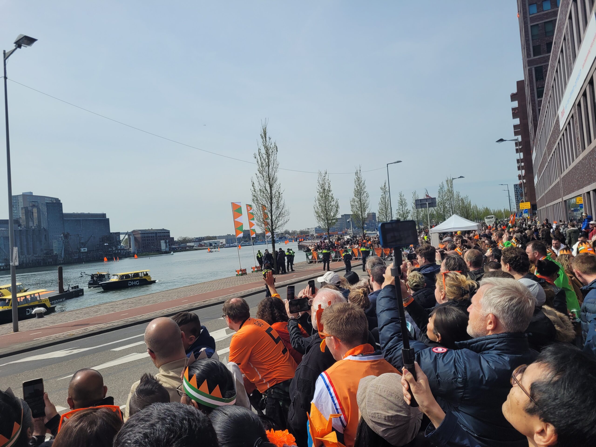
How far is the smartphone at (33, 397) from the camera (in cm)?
180.0
